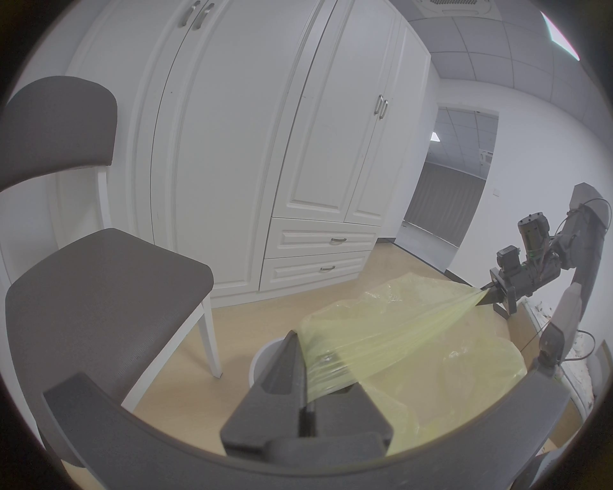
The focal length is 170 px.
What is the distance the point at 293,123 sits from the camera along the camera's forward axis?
18.46 inches

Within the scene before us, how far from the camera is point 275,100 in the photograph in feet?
1.306

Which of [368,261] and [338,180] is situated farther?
[368,261]

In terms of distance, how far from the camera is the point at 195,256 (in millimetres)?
510

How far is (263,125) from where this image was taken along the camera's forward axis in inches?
16.76

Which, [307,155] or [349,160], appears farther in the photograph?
[349,160]

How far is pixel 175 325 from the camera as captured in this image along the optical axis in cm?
16.4

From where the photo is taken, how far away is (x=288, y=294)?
890 millimetres

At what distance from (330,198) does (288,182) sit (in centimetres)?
22.0

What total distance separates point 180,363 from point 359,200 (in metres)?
1.039

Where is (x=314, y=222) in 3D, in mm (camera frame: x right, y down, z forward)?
(35, -101, 727)

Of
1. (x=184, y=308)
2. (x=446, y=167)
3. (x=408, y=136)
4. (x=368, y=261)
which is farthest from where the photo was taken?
(x=446, y=167)

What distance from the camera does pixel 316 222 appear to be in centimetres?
73.2

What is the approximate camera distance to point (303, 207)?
0.656 m

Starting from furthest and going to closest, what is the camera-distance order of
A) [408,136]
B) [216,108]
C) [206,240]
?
[408,136] → [206,240] → [216,108]

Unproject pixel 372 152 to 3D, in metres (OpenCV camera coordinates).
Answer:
(0.323, -0.455, 0.709)

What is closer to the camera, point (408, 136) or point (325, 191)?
point (325, 191)

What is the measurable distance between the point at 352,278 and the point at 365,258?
0.610 ft

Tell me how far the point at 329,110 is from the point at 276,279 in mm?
745

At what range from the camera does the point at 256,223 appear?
0.580 metres

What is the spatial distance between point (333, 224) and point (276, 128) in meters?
0.493

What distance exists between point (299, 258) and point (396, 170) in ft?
2.545

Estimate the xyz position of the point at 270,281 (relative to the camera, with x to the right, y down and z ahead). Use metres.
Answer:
(-0.169, 0.166, 0.756)
